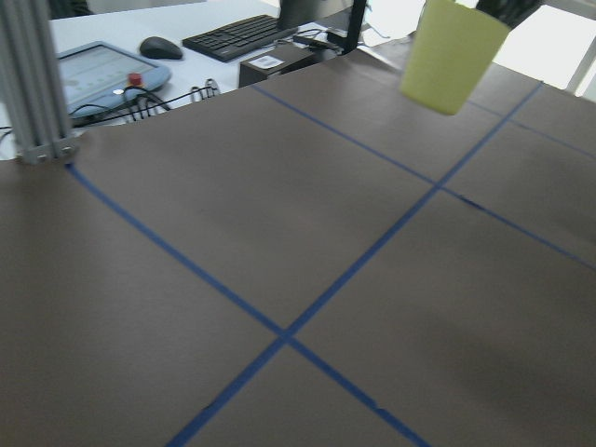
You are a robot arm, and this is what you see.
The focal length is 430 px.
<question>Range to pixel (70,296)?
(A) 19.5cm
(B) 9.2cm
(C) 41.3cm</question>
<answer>C</answer>
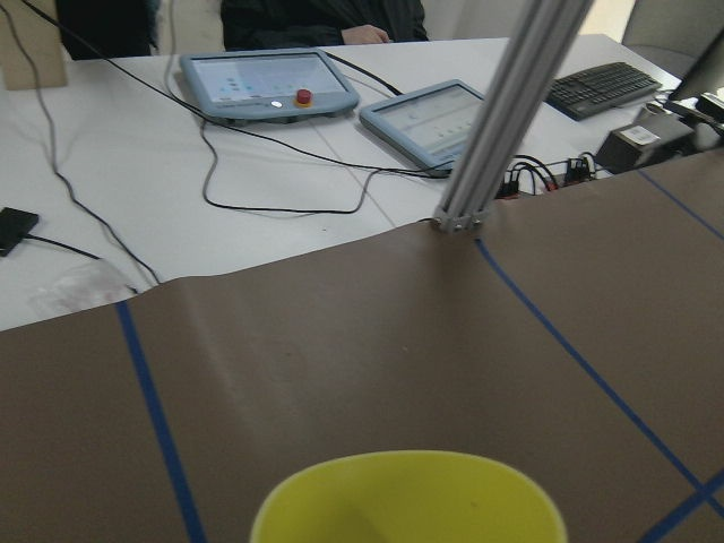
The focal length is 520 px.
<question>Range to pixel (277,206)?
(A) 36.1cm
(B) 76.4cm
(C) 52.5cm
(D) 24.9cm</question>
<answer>B</answer>
